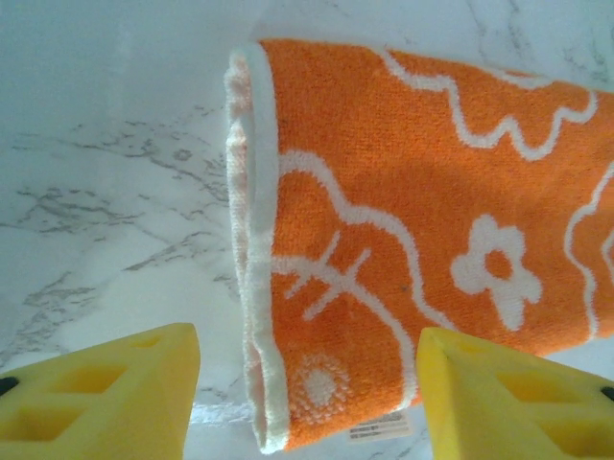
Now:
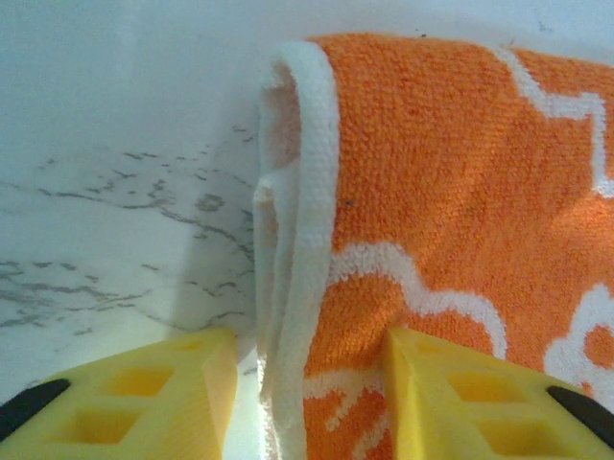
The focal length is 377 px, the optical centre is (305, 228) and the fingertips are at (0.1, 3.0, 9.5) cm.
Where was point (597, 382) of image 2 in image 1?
[497, 289]
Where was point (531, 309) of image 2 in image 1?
[433, 228]
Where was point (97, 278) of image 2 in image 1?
[109, 202]
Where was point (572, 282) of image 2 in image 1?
[461, 210]
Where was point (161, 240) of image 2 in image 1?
[151, 178]
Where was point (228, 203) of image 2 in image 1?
[195, 155]
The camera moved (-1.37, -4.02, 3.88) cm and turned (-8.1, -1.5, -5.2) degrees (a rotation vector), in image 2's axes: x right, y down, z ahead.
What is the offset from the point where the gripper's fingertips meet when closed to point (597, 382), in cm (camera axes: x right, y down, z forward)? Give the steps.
Same point in image 1: (497, 289)
Lens distortion: small
With the camera's turn undone = (497, 289) rotated by (8.1, 1.5, 5.2) degrees = (502, 253)
Parallax in y = 253 - 382 = -129 px
Pixels from centre = 253 - 228 = 25 px
Depth = (focal length * move down - pixels from centre * move ahead) / parallax = (377 * (-4.02) - 25 * 3.88) / (-129) = (-1515.54 - 97) / (-129) = -1612.54 / (-129) = 12.5 cm
Right of the camera = (x - centre x) * depth / focal length = (597 - 305) * 12.5 / 377 = 9.7 cm
Down from the camera = (y - centre y) * depth / focal length = (382 - 228) * 12.5 / 377 = 5.1 cm
From the fingertips = (right, down, depth) - fingertips = (9.7, 5.1, 12.5) - (0.1, 3.0, 9.5) = (9.6, 2.1, 3.0) cm
Is that point where the fingertips would close? no
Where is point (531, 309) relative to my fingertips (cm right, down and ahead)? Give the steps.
Same point in image 1: (433, 228)
Lens distortion: small
With the camera's turn undone = (433, 228) rotated by (8.1, 1.5, 5.2) degrees = (447, 186)
Parallax in y = 186 - 309 = -123 px
Pixels from centre = 186 - 228 = -42 px
Depth = (focal length * move down - pixels from centre * move ahead) / parallax = (377 * (-4.02) - (-42) * 3.88) / (-123) = (-1515.54 - (-162.96)) / (-123) = -1352.58 / (-123) = 11.0 cm
Right of the camera = (x - centre x) * depth / focal length = (531 - 305) * 11.0 / 377 = 6.6 cm
Down from the camera = (y - centre y) * depth / focal length = (309 - 228) * 11.0 / 377 = 2.4 cm
From the fingertips = (right, down, depth) - fingertips = (6.6, 2.4, 11.0) - (0.1, 3.0, 9.5) = (6.5, -0.6, 1.5) cm
Is that point where the fingertips would close? no
